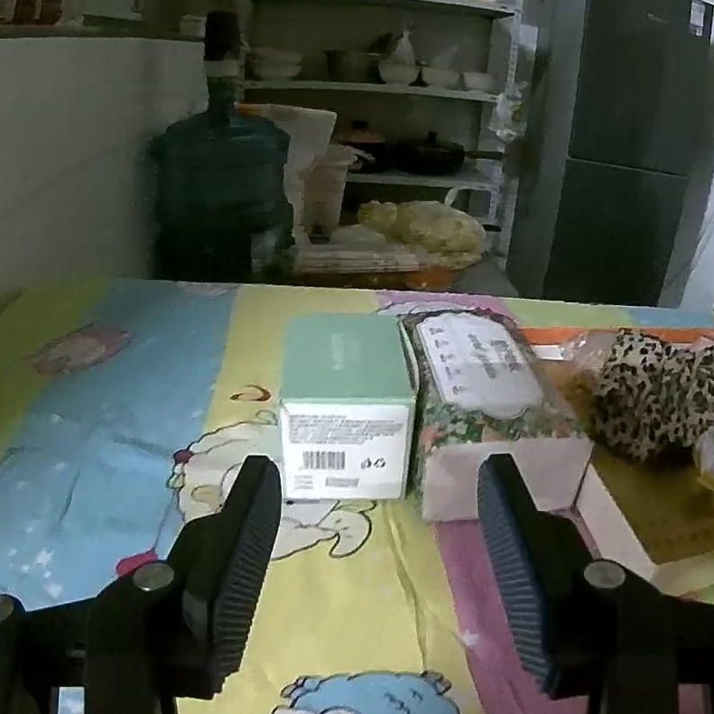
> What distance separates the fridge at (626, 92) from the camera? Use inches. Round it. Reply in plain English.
From the viewpoint of this photo, the fridge at (626, 92) is 68 in away.
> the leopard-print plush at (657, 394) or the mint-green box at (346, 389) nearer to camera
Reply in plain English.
Out of the leopard-print plush at (657, 394) and the mint-green box at (346, 389), closest to the camera is the mint-green box.
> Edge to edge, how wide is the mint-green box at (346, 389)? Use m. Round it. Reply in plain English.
The mint-green box at (346, 389) is approximately 0.06 m in width.
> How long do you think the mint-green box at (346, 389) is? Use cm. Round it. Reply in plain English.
The actual length of the mint-green box at (346, 389) is close to 10 cm.
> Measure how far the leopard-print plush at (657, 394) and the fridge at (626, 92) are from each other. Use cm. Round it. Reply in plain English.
In the real scene, the leopard-print plush at (657, 394) and the fridge at (626, 92) are separated by 180 cm, point to point.
